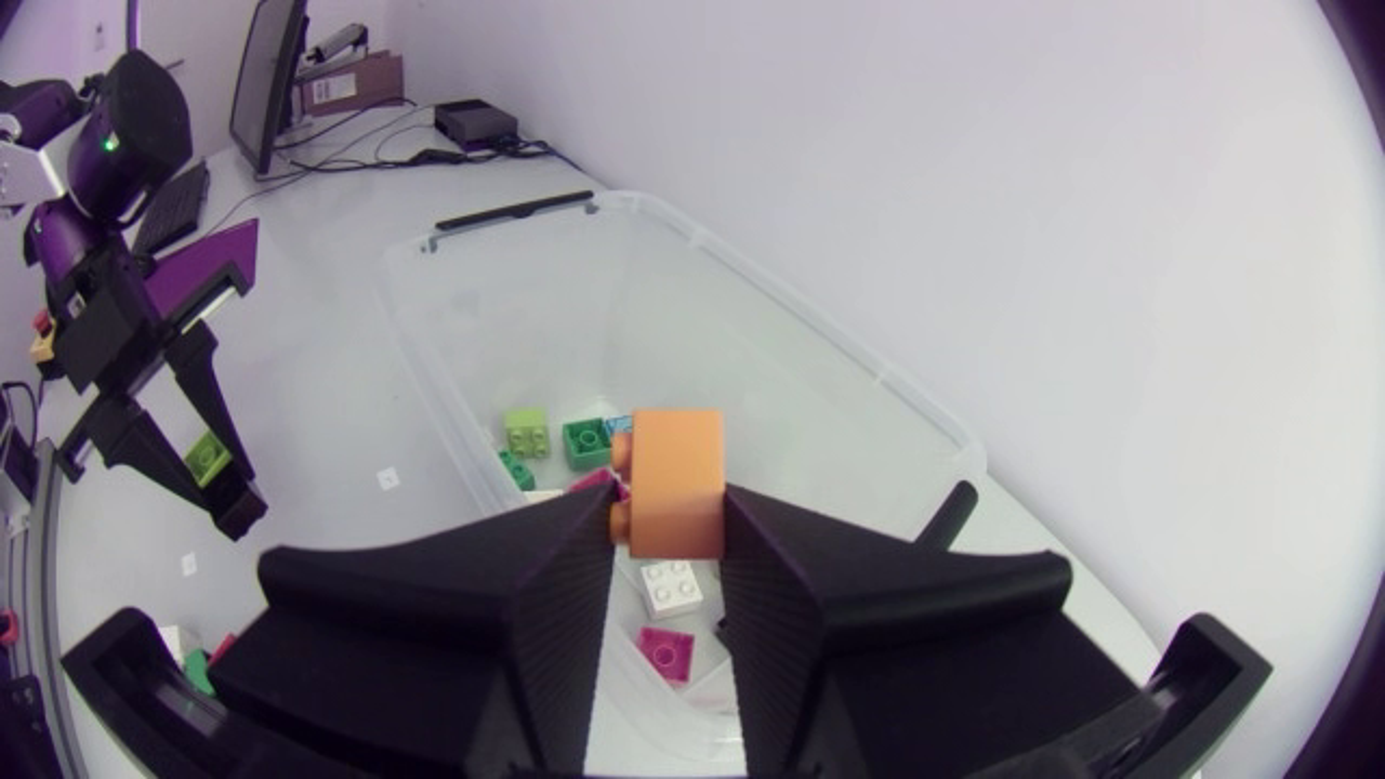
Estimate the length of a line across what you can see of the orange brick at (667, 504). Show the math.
Physical size ≈ 3.1 cm
Edge pixels: (667, 410), (667, 559)
Size in the image = 559 - 410 = 149 px
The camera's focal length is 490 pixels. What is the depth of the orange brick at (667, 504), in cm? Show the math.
Distance = focal length · physical size / size in the image = 490 · 3.1 / 149 = 10.2 cm
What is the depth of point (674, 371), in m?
0.342
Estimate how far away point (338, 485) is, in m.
0.303
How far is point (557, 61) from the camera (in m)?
0.782
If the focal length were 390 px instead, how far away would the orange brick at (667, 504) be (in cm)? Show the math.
Distance = focal length · physical size / size in the image = 390 · 3.1 / 149 = 8.1 cm
